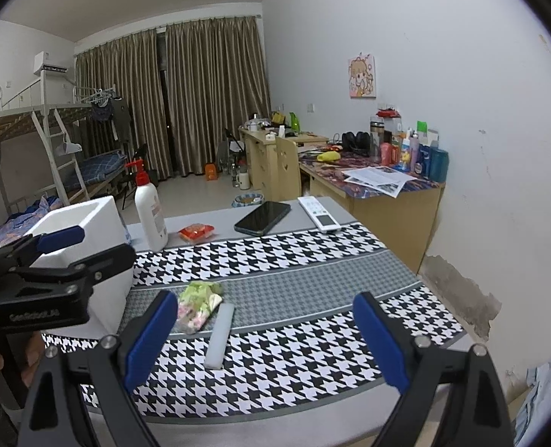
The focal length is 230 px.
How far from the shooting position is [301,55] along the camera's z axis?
1.923 metres

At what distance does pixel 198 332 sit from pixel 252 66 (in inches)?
150.43

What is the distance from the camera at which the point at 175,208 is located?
2.424 metres

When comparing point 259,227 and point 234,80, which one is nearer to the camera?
point 259,227

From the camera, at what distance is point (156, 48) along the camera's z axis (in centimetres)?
249.9

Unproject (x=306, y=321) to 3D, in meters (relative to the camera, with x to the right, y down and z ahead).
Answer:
(0.042, 0.130, 0.290)

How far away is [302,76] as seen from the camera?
2.039 m

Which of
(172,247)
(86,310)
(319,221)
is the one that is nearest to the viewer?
(86,310)

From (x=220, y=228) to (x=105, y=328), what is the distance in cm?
33.6

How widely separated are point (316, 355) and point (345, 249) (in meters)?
0.236

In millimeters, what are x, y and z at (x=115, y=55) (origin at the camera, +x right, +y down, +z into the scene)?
(-2467, -2705, 2280)

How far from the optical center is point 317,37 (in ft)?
4.999

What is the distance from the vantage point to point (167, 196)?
280.3 cm

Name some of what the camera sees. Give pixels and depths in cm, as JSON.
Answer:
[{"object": "bench", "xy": [302, 421], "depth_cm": 16.7}]

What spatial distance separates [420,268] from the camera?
1.066m

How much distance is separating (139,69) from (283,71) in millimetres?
2237

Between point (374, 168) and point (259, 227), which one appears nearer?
point (259, 227)

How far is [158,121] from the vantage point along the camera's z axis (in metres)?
3.053
